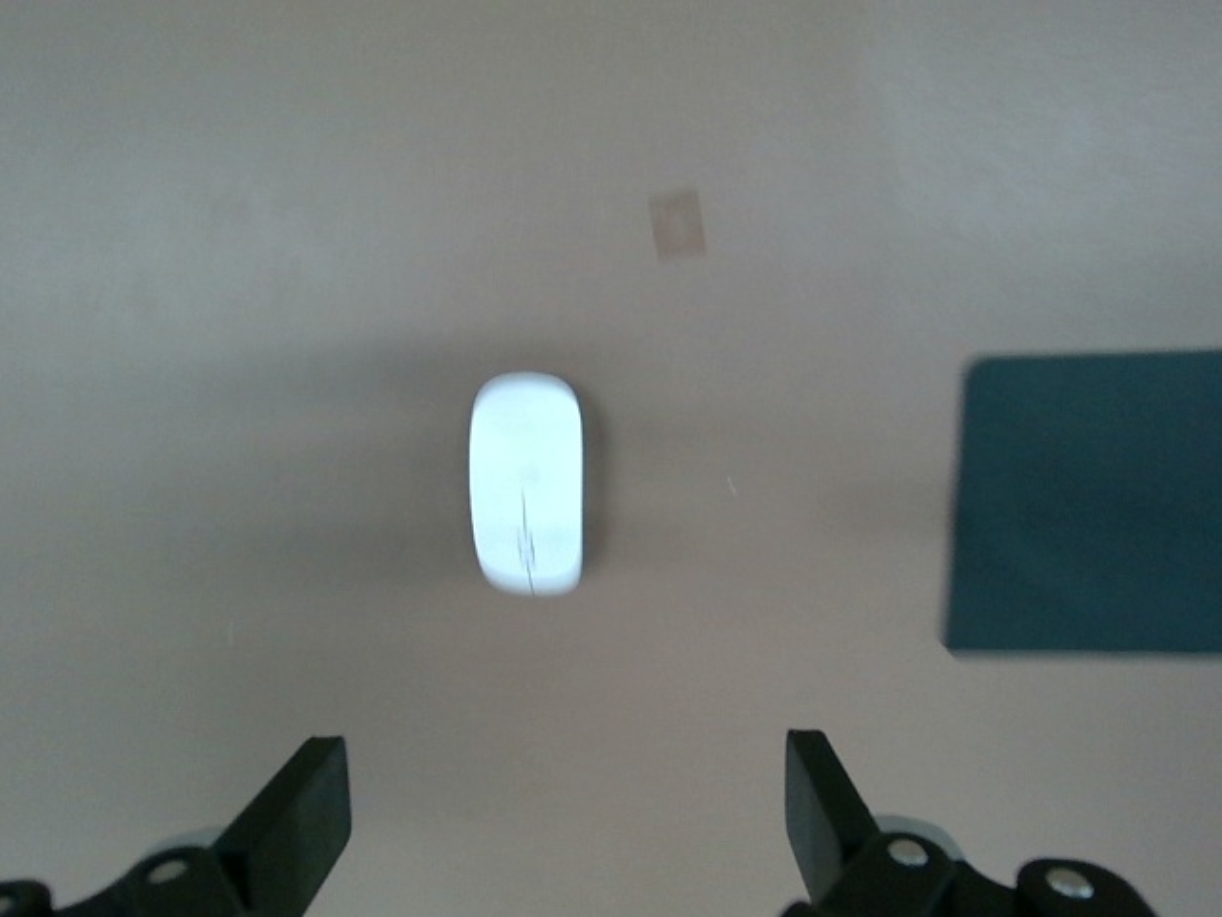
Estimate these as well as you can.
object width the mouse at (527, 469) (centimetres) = 6
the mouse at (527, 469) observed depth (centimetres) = 38
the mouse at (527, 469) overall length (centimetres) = 12
